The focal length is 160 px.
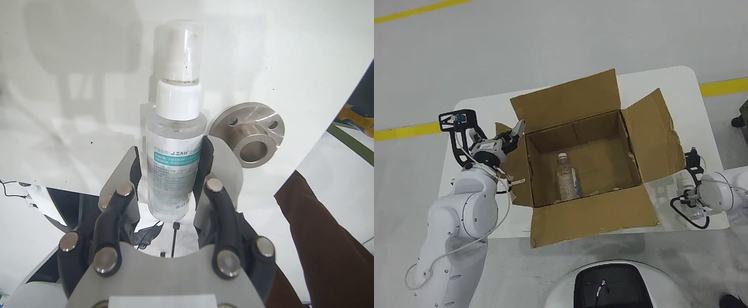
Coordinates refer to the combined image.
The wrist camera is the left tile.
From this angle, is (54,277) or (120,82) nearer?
(120,82)

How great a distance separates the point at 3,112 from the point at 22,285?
0.546m

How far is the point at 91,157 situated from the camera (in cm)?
14.5

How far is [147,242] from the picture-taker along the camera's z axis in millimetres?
765

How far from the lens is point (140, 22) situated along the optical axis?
3.42 inches

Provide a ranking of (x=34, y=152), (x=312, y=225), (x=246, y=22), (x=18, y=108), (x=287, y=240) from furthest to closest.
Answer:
(x=287, y=240)
(x=312, y=225)
(x=34, y=152)
(x=18, y=108)
(x=246, y=22)

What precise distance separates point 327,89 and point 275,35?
5.5cm

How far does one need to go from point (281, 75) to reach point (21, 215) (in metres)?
1.800

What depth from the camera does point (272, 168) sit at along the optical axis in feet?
0.513

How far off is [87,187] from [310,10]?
0.764ft

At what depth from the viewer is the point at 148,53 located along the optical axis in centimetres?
9.7

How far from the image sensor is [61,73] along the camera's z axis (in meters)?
0.101

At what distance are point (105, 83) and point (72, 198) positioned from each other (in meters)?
0.747

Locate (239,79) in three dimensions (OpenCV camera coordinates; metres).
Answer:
(0.034, -0.049, 0.109)

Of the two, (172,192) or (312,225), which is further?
(312,225)

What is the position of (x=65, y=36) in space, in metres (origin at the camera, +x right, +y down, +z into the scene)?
(-0.075, -0.073, 0.088)

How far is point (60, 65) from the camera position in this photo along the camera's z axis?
3.84 inches

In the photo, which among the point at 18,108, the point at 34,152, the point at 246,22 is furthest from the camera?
the point at 34,152

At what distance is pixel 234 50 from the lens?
98mm

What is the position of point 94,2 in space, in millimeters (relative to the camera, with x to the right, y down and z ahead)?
(-51, -85, 79)

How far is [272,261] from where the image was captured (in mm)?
66

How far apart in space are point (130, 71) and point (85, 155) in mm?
90

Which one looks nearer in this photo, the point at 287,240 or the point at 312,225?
the point at 312,225
